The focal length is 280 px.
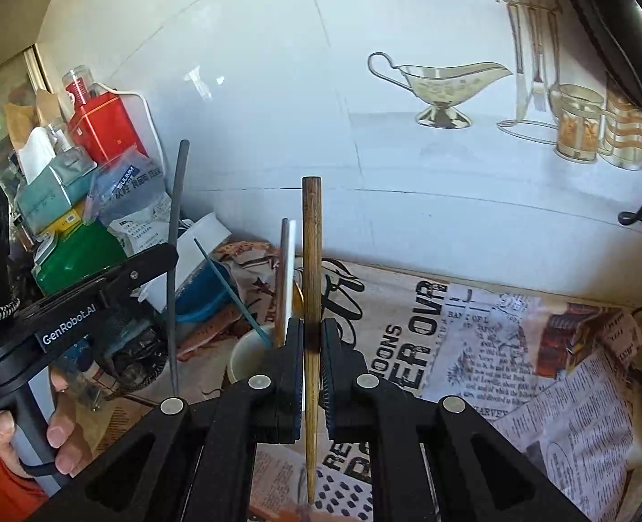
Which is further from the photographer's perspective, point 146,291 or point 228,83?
point 146,291

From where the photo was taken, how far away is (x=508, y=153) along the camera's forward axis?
0.212m

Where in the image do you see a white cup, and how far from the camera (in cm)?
(247,353), 31.1 cm

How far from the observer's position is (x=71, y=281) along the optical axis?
1.086 feet

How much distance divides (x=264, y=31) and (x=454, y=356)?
0.447m

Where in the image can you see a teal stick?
(234, 290)

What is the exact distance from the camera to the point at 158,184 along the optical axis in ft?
1.375

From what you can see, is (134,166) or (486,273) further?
(134,166)

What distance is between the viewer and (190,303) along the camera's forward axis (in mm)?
422

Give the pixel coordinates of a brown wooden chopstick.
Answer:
(311, 249)

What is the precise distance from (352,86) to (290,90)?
0.072m

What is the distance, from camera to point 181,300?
1.365ft

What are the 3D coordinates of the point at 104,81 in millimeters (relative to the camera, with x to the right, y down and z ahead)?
(-427, -361, 340)

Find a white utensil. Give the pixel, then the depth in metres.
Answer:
(289, 272), 0.267 metres

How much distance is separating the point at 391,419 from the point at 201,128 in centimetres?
42.8

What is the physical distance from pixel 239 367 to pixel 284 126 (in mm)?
290

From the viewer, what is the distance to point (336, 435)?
6.7 centimetres

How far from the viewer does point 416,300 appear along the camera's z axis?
0.395 metres

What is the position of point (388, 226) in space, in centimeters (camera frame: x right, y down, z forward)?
(8.7, -4.4, 35.1)

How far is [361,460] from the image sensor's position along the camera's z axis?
0.256 meters
